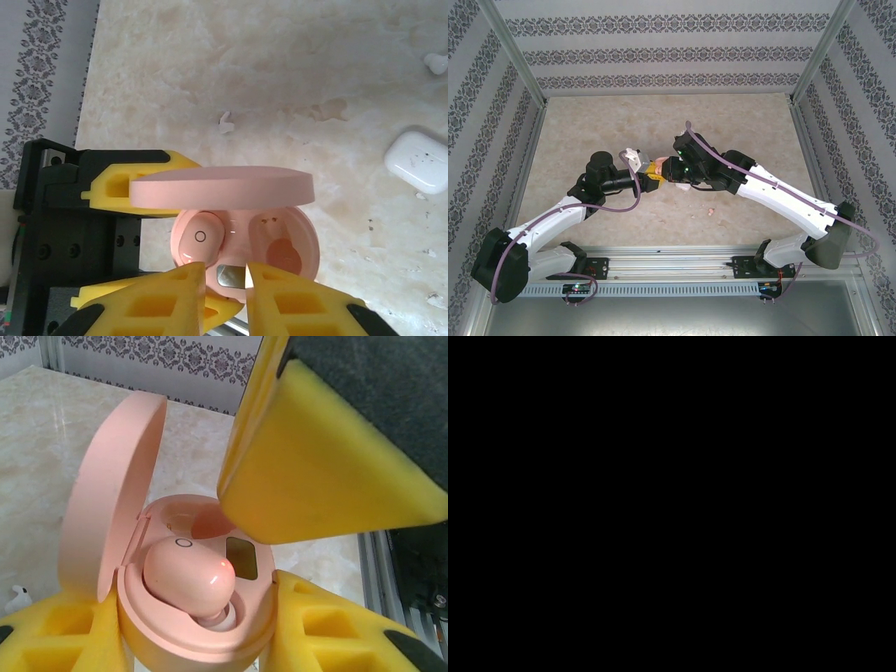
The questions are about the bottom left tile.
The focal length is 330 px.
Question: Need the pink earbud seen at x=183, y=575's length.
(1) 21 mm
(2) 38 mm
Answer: 1

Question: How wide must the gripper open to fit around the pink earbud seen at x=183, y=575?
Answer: 14 mm.

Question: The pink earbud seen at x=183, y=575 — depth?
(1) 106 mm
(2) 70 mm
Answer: 2

